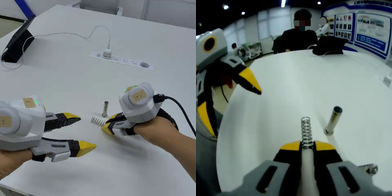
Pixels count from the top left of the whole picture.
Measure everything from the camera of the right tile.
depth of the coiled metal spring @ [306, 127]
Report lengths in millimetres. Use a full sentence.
From where the picture was taken, the coiled metal spring @ [306, 127] is about 130 millimetres away.

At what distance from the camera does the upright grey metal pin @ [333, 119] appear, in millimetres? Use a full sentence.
The upright grey metal pin @ [333, 119] is at a depth of 92 millimetres.

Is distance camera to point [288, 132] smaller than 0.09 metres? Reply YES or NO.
NO

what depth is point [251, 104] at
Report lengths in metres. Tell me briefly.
The distance between the lens and point [251, 104] is 0.19 metres.

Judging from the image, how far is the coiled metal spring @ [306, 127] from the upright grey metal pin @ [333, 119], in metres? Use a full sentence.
The coiled metal spring @ [306, 127] and the upright grey metal pin @ [333, 119] sit about 0.05 metres from each other.

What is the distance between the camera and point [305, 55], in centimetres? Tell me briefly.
The distance between the lens and point [305, 55] is 44 centimetres.

